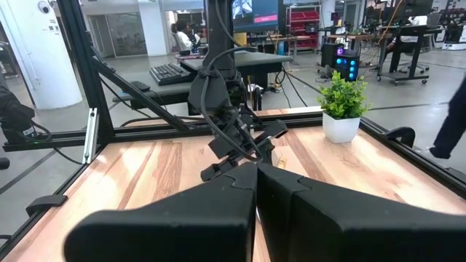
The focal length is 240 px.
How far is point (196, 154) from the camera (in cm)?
58.7
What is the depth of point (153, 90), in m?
0.947
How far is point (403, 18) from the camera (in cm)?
351.4
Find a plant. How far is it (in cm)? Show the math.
Location: (342, 101)
Endpoints: (340, 118), (348, 81)
Span in the image = sqrt((348 - 340)^2 + (118 - 81)^2) = 38 px
True span: about 8.7 cm
Distance from the camera = focal length * true span / span in the image = 240 * 8.7 / 38 = 54.9 cm
